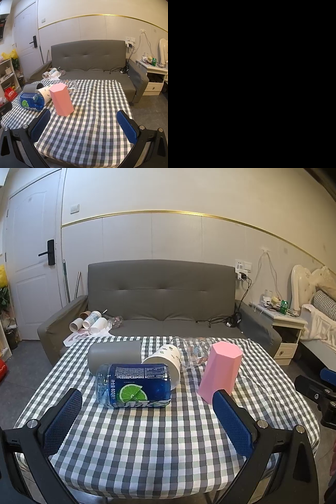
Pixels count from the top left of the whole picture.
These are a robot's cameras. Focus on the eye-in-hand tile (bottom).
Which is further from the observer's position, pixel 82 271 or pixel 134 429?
pixel 82 271

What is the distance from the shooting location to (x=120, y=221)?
1.001 m

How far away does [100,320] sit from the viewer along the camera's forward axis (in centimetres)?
99.6

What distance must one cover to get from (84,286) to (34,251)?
0.727 meters

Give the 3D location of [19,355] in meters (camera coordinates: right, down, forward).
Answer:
(-1.561, 0.185, 1.138)

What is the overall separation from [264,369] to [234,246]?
1.186 metres

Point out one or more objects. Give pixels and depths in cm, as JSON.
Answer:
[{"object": "grey cup", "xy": [114, 355], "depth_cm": 27.2}, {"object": "white paper cup", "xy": [165, 362], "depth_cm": 26.0}, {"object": "blue bottle", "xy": [133, 385], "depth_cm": 21.3}]

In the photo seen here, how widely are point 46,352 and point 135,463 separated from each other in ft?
2.977

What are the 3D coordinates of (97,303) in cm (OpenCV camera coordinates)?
(-54.7, -26.0, 114.5)

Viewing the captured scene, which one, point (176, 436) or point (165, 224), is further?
point (165, 224)

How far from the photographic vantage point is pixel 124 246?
3.606 feet

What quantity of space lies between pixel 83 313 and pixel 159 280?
617mm

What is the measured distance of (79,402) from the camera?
0.091m

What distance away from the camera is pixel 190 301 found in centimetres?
117.5

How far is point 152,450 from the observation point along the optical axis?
174 mm

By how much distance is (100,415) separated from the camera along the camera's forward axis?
0.217 meters

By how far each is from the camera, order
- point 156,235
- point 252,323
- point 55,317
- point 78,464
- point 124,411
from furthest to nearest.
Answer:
point 156,235, point 252,323, point 55,317, point 124,411, point 78,464

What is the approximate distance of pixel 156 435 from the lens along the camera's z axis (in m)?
0.198
